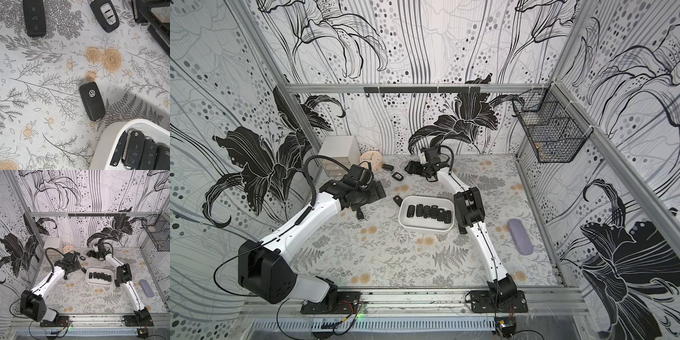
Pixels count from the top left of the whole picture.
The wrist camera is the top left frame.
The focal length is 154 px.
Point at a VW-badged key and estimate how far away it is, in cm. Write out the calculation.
Position in the image: (92, 101)
Edge pixels: (86, 83), (99, 119)
Size in pixels = sqrt((99 - 86)^2 + (119 - 83)^2) = 38 px
Real size: about 6.6 cm
Depth = focal length * real size / size in pixels = 154 * 6.6 / 38 = 26.7 cm
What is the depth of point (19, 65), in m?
0.26
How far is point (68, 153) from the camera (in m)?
0.27
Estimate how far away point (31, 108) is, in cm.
25.8
